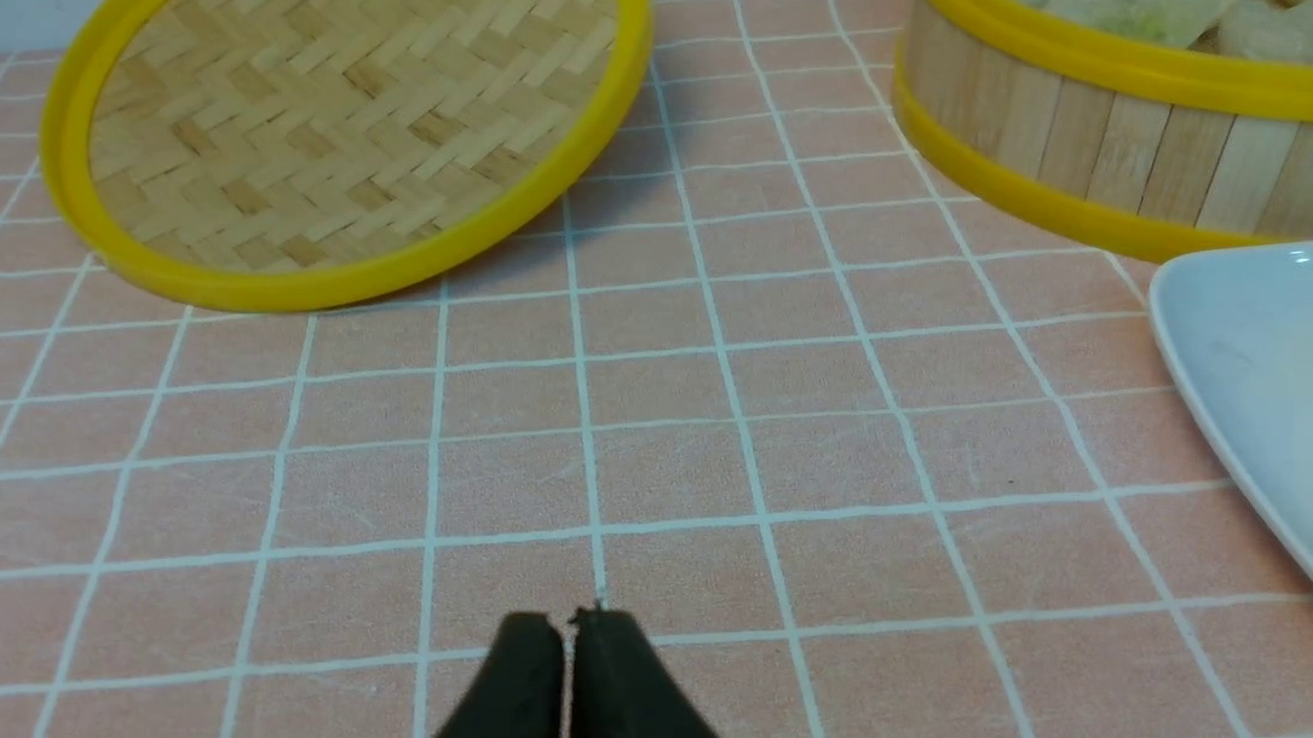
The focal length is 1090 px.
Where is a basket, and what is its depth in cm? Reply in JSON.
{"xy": [1095, 153], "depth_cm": 37.9}
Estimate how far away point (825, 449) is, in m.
0.33
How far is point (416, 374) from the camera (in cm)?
36.6
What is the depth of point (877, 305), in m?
0.38
